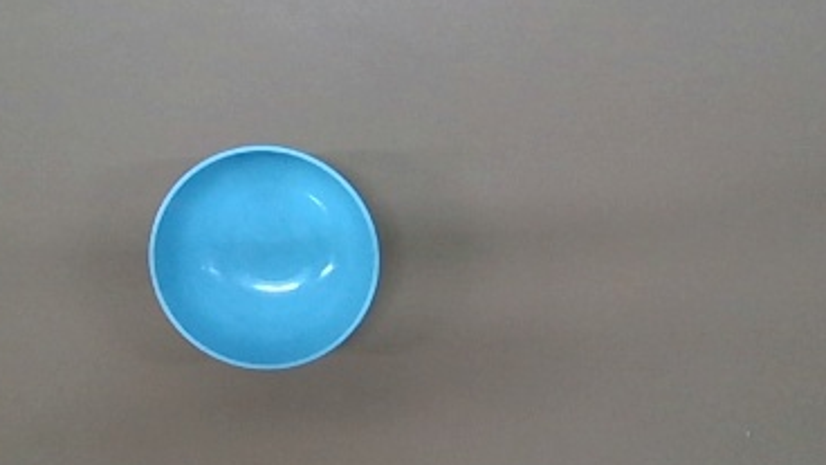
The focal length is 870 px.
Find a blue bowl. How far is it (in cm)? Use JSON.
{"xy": [263, 252], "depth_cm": 55.0}
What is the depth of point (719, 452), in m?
0.59
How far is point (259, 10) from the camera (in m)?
0.53
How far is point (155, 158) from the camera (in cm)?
54.5
